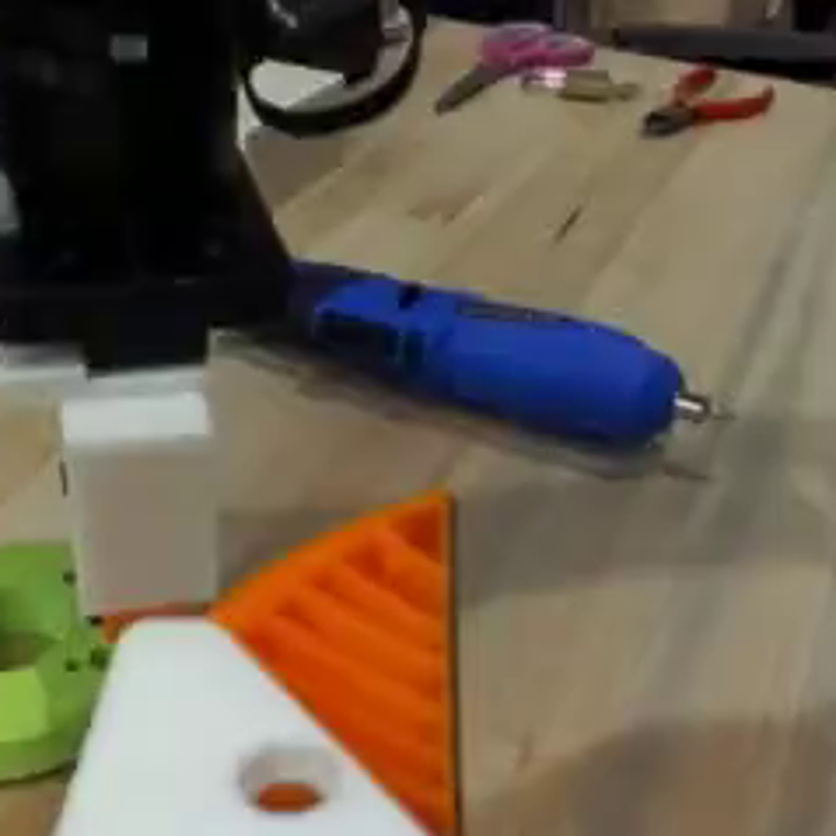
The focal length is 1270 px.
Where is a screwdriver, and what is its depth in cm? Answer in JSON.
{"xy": [543, 369], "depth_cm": 49.6}
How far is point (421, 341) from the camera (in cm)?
51.3
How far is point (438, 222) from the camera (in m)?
0.69
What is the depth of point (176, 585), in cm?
32.1
